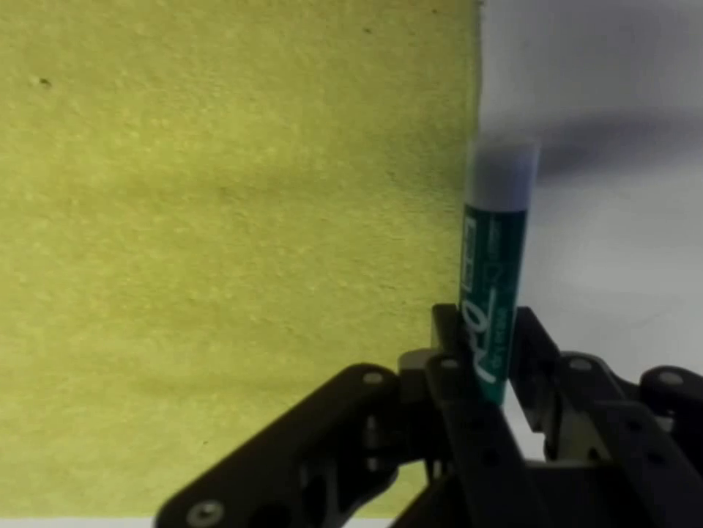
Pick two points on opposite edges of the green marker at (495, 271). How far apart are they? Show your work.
Physical size ≈ 1.6 cm
Edges: (460, 267), (518, 275)
Size in the image = √((518 − 460)² + (275 − 267)²) = 59 px
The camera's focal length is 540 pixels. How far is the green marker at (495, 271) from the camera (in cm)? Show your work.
Distance from the camera = focal length × physical size ÷ size in the image = 540 × 1.6 ÷ 59 = 14.6 cm
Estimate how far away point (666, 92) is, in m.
0.20
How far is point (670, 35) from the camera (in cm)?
18.7
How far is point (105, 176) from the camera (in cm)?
22.0
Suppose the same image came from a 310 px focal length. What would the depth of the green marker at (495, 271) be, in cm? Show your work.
Distance from the camera = focal length × physical size ÷ size in the image = 310 × 1.6 ÷ 59 = 8.4 cm
